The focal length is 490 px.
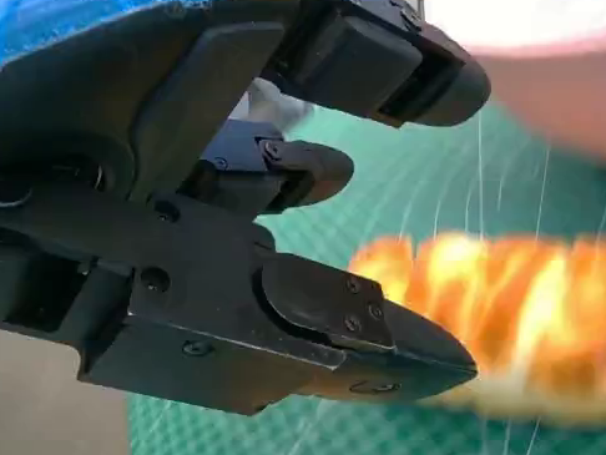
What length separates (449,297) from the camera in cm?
16.9

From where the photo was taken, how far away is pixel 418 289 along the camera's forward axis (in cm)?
18.0

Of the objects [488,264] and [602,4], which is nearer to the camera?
[488,264]

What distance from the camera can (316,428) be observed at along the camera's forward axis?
0.211 meters

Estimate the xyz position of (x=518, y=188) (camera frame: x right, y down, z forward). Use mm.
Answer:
(106, -19, 247)

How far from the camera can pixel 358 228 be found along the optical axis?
0.289 metres

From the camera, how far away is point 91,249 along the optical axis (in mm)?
61

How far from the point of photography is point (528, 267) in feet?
0.527

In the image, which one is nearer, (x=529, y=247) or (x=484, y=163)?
(x=529, y=247)

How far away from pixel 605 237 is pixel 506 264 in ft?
0.224

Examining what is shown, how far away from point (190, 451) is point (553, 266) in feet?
0.604

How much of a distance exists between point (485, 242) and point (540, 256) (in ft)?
0.237

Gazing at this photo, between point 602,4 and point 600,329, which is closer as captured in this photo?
point 600,329

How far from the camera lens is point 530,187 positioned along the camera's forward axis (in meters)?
0.244

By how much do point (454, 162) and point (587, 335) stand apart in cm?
15.5

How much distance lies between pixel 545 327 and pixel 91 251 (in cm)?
13.8

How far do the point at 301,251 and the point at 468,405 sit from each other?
0.145 m

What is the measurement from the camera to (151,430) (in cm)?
26.2

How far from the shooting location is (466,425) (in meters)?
0.180

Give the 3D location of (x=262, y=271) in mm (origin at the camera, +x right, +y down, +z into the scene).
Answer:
(-7, 7, 79)

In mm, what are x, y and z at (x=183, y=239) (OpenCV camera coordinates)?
(-18, 2, 72)
